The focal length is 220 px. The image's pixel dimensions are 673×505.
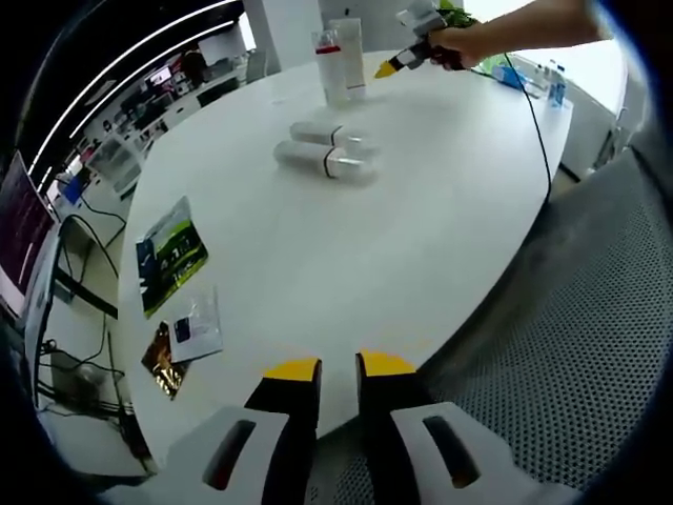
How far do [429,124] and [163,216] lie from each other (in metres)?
0.449

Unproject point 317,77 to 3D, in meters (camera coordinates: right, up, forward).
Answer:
(-0.078, 0.586, 0.576)

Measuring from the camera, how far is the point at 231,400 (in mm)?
129

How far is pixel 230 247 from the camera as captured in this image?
0.208m

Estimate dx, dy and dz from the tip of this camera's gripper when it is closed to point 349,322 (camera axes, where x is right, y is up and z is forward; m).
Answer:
(0.009, 0.001, 0.029)

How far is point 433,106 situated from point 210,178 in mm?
421

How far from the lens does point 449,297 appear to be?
15.1 centimetres

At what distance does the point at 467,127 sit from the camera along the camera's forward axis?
283 millimetres

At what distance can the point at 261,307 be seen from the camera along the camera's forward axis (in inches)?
6.64

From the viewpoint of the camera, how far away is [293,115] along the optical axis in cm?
37.7

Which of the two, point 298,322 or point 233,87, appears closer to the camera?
point 298,322

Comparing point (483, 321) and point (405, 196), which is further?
point (405, 196)

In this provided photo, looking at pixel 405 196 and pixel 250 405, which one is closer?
pixel 250 405

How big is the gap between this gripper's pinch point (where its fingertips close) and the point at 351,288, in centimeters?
5.0

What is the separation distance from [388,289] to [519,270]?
0.408ft

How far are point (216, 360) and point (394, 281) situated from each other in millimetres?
159

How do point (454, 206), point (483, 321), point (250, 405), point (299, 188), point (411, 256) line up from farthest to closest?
point (299, 188), point (454, 206), point (411, 256), point (483, 321), point (250, 405)

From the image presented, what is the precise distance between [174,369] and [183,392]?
2.5 cm

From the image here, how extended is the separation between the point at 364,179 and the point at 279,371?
205mm

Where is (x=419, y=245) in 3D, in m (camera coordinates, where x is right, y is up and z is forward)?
(0.066, 0.006, 0.179)

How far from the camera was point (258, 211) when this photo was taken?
230 mm

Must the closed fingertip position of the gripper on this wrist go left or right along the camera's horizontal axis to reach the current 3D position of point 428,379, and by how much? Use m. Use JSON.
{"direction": "right", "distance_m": 0.062}

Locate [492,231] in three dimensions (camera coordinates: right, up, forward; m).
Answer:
(0.144, 0.019, 0.175)

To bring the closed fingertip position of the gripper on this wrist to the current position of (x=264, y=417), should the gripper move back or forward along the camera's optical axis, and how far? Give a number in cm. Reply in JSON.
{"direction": "back", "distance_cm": 6.8}

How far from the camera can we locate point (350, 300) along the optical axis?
0.163m

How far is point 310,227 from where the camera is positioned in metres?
0.206

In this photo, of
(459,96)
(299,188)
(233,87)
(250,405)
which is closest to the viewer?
(250,405)
